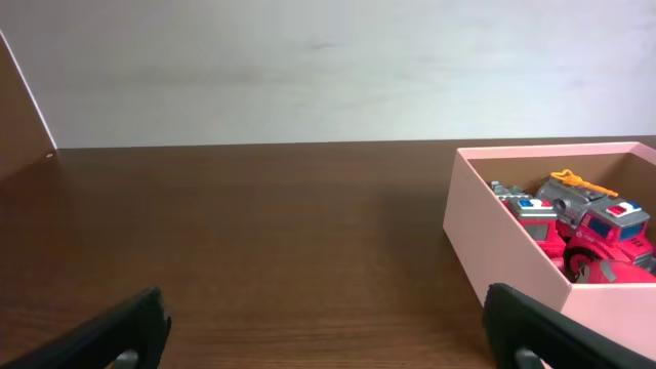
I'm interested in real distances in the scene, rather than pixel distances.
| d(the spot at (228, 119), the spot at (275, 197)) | 23cm. |
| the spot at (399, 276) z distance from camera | 33cm. |
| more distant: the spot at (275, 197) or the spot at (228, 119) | The spot at (228, 119). |
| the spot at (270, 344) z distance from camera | 27cm. |
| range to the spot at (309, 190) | 48cm. |
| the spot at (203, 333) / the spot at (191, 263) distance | 9cm. |
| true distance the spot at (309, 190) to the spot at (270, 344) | 24cm. |
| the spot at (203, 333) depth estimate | 28cm. |
